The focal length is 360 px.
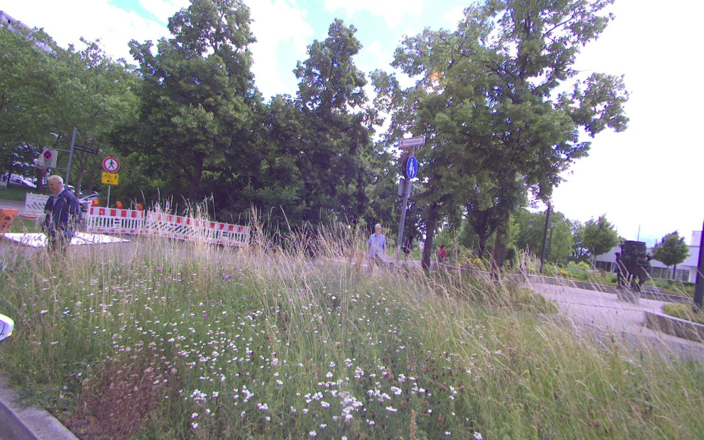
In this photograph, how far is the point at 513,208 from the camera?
11.9 meters

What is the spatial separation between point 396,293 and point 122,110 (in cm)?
1900

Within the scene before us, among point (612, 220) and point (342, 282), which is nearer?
point (342, 282)

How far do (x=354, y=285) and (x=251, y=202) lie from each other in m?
13.0

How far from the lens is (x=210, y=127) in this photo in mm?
15325

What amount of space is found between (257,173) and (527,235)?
73.9 meters

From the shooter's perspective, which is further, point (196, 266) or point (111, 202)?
point (111, 202)

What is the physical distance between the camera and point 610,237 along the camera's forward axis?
3076 centimetres

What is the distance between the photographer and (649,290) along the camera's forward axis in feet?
84.9

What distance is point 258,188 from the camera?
18.2 m

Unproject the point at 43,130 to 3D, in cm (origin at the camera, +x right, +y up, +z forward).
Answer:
(-2349, 722, 2738)

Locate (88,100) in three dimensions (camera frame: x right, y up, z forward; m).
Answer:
(-20.49, 9.63, 27.99)

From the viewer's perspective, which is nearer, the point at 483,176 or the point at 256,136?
the point at 483,176

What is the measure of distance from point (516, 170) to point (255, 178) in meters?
11.9

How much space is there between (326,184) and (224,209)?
5213 mm

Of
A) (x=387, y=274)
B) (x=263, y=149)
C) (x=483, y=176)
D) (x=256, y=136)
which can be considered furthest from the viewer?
(x=256, y=136)

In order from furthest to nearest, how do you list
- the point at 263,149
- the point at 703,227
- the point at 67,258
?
the point at 263,149, the point at 703,227, the point at 67,258

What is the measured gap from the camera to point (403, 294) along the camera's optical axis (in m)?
5.76

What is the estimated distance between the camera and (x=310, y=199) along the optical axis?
1755 cm

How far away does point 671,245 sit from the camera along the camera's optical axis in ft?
102

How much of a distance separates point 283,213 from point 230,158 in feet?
11.5

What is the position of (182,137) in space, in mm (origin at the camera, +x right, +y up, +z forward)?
(-7465, 3879, 15813)

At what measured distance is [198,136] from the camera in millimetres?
14800
